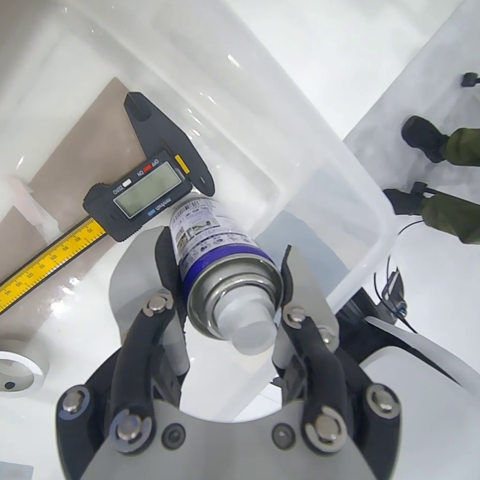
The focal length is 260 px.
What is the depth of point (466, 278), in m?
1.474
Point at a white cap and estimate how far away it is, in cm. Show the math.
Position in the image: (245, 311)
Endpoints: (233, 289), (261, 352)
Size in the image = √((261 - 233)² + (352 - 289)²) = 69 px
Real size ≈ 2.8 cm
Distance = focal length × real size / size in the image = 260 × 2.8 / 69 = 10.6 cm
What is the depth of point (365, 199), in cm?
10.9
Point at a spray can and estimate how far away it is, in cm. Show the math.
Position in the image: (230, 282)
Endpoints: (183, 282), (274, 264)
Size in the image = √((274 - 183)² + (282 - 264)²) = 93 px
Real size ≈ 4.0 cm
Distance = focal length × real size / size in the image = 260 × 4.0 / 93 = 11.2 cm
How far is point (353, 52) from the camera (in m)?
0.171
